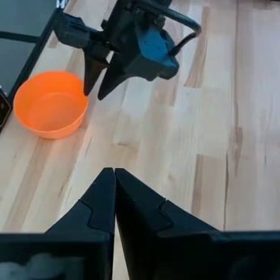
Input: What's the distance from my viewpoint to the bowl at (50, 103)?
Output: Maybe 42.2 cm.
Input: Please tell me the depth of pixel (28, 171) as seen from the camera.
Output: Estimated at 36.6 cm.
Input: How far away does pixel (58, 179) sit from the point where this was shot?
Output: Somewhere near 36.7 cm.
